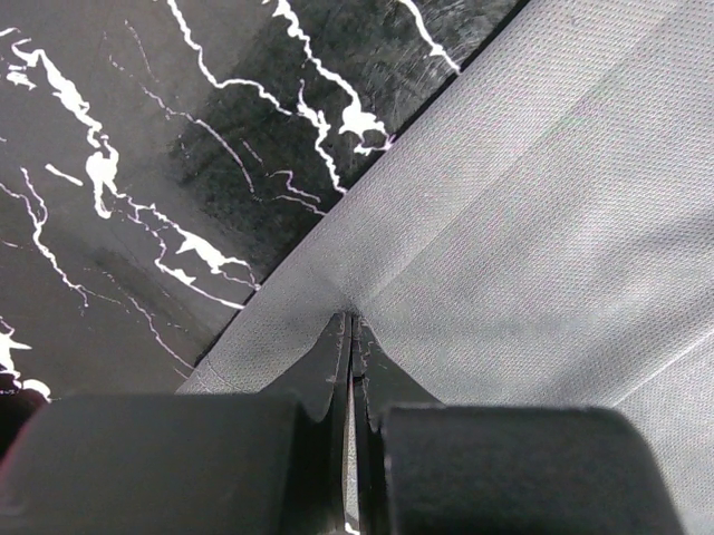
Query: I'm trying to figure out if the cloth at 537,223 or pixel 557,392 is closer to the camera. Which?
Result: cloth at 537,223
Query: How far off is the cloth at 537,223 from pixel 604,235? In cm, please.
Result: 2.3
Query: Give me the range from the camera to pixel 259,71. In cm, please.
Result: 12.4
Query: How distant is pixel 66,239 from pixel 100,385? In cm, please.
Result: 5.8
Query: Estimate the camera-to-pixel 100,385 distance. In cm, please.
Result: 16.4
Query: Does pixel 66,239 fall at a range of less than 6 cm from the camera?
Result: no
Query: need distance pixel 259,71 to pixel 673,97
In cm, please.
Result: 12.1
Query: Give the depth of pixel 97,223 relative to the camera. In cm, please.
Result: 14.1
